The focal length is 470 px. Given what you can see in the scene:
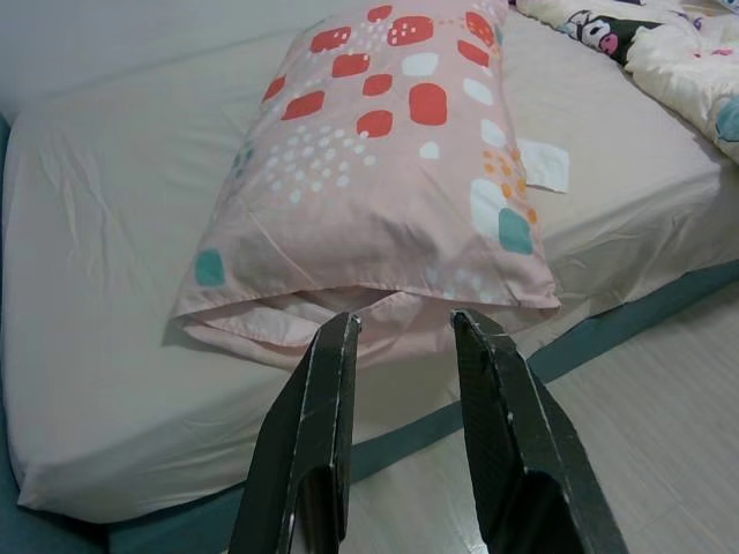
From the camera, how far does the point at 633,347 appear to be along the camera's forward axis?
1.049 meters

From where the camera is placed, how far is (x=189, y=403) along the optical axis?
0.528 metres

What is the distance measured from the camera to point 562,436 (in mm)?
73

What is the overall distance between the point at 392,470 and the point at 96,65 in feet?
3.327

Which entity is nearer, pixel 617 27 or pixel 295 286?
pixel 295 286

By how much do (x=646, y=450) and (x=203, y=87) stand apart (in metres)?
1.129

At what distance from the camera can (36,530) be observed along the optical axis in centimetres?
50.6

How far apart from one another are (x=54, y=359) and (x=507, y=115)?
2.134 feet

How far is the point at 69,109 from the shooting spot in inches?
36.95

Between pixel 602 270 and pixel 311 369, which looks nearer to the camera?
pixel 311 369

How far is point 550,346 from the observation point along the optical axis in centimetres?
84.6

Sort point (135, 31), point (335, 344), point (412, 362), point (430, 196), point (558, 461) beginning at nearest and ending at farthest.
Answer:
1. point (558, 461)
2. point (335, 344)
3. point (430, 196)
4. point (412, 362)
5. point (135, 31)

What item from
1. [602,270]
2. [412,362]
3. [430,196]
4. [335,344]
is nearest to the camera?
[335,344]

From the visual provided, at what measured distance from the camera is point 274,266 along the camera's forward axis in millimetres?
534

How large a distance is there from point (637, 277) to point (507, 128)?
1.244 feet

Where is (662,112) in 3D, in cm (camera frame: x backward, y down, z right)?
(-83.3, -28.5, 51.0)

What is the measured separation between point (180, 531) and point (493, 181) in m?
0.628

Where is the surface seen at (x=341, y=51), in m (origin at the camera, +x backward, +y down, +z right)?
(-0.689, -0.324, -0.046)

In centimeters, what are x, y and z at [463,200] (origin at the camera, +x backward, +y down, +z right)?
(-51.6, -8.0, 9.8)

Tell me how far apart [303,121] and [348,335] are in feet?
1.818

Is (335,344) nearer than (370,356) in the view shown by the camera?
Yes

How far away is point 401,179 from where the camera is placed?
52.2 centimetres

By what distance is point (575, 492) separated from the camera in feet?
0.213
